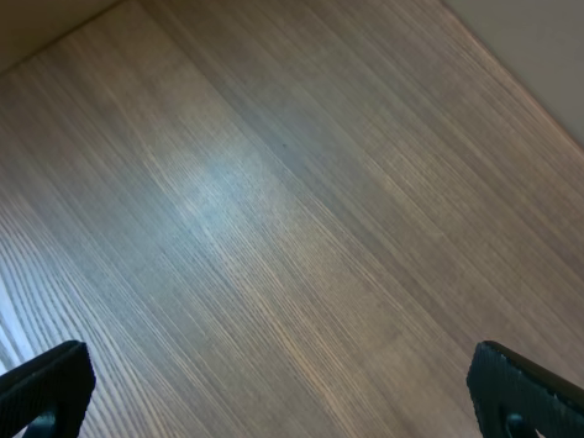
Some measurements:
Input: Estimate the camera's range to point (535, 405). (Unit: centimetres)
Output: around 7.3 cm
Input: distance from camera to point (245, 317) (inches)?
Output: around 15.1 in
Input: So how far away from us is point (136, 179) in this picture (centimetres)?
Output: around 41.0 cm
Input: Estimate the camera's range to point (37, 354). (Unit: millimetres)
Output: around 369 mm
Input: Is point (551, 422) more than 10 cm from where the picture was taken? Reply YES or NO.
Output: NO
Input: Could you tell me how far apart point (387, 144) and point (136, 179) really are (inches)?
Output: around 10.5 in
